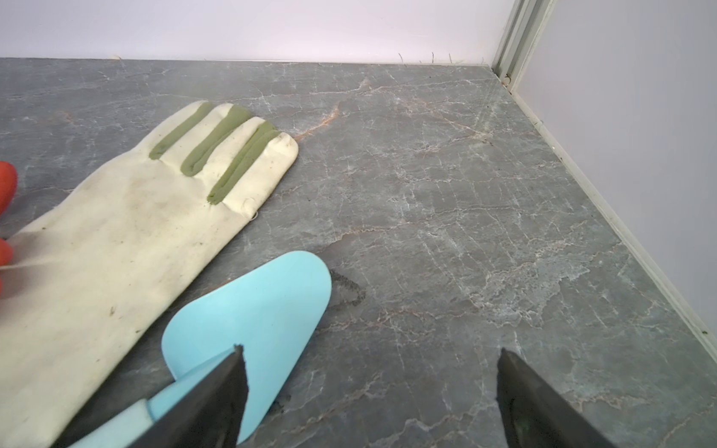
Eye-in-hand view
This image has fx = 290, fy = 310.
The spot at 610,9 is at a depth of 25.9 centimetres.
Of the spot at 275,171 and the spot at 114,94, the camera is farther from the spot at 114,94.
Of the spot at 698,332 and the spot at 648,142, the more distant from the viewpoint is the spot at 648,142.
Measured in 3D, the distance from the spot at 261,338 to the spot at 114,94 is 31.4 centimetres.
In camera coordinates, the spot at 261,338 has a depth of 15.3 centimetres.
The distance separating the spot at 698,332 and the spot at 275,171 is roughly 31.1 centimetres.
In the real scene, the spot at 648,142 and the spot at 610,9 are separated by 13.8 centimetres, point to point.
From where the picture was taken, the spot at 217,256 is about 19.8 centimetres away.
